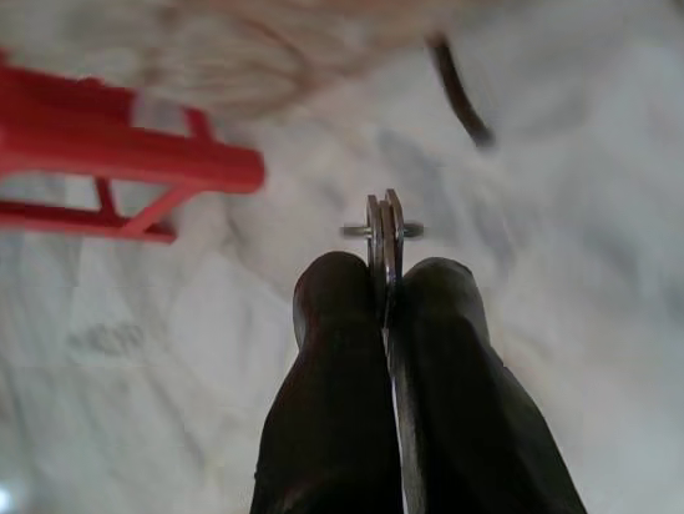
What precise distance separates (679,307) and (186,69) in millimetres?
567

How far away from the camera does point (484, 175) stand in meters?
0.678

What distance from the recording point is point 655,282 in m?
0.560

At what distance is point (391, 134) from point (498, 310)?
308 millimetres

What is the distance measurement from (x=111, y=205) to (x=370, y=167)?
540mm

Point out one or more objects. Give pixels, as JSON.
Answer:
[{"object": "red plastic stool", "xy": [84, 155]}]

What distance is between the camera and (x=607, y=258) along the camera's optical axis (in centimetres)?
58.7

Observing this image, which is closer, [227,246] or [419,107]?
[419,107]

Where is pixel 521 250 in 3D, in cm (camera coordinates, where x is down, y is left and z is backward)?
(-0.9, -23.3, -64.4)

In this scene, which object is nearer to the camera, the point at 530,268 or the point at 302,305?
the point at 302,305

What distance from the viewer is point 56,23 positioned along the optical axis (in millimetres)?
350

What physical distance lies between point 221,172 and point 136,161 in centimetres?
13.7

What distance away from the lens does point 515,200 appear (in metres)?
0.650

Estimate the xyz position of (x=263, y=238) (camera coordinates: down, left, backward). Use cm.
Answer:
(-3.3, 14.3, -92.5)

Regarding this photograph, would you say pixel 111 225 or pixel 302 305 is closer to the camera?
pixel 302 305

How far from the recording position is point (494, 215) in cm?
66.6

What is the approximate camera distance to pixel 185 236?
42.36 inches

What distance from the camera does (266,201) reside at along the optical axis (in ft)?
3.007
